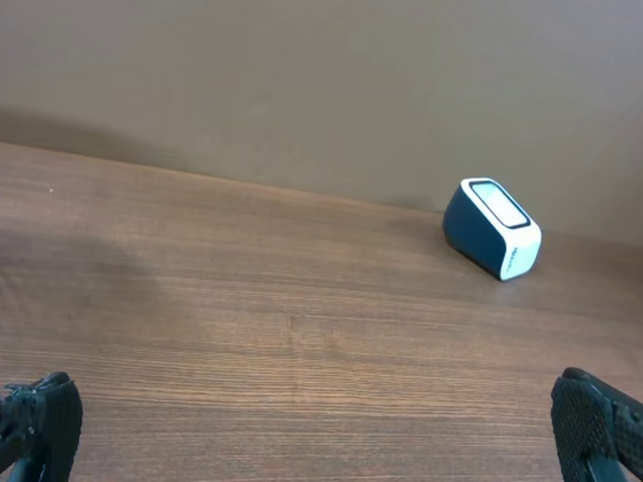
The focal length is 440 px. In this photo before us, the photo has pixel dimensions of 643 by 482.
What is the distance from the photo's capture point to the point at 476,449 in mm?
310

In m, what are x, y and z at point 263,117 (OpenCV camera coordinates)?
(-0.077, -0.163, 0.575)

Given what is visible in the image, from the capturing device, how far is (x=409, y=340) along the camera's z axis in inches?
15.69

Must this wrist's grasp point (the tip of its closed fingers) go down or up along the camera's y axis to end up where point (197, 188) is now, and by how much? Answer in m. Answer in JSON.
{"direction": "up", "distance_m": 0.102}

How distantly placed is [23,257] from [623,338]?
62.6 centimetres

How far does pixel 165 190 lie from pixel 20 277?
0.706ft

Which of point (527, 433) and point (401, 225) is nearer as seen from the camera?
point (527, 433)

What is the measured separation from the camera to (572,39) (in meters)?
0.567

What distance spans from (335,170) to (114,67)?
308mm

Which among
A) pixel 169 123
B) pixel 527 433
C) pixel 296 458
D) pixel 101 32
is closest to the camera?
pixel 296 458

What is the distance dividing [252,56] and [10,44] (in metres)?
0.273

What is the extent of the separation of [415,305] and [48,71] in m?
0.503

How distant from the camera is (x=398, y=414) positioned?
0.321 m

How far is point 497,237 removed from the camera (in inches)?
20.57

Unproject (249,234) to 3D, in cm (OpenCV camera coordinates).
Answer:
(-8.1, -0.7, 49.3)

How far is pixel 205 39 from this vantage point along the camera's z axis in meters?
0.517

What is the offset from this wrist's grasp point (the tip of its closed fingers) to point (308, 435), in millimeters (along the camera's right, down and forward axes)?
(-9, 95, 192)

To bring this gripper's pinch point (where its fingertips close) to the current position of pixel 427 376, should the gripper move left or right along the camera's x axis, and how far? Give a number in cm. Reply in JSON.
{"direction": "right", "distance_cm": 9.0}

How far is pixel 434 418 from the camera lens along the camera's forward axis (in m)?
0.327

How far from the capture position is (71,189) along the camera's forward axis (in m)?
0.487

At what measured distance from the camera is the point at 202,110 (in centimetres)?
56.1

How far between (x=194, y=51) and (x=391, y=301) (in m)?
0.375

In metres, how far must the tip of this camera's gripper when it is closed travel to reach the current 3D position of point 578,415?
0.050

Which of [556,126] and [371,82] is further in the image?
[556,126]

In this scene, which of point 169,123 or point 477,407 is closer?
point 477,407

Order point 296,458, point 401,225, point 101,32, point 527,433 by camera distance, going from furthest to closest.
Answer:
point 401,225
point 101,32
point 527,433
point 296,458

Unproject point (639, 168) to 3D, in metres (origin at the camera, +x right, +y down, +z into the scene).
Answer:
(0.515, -0.118, 0.690)
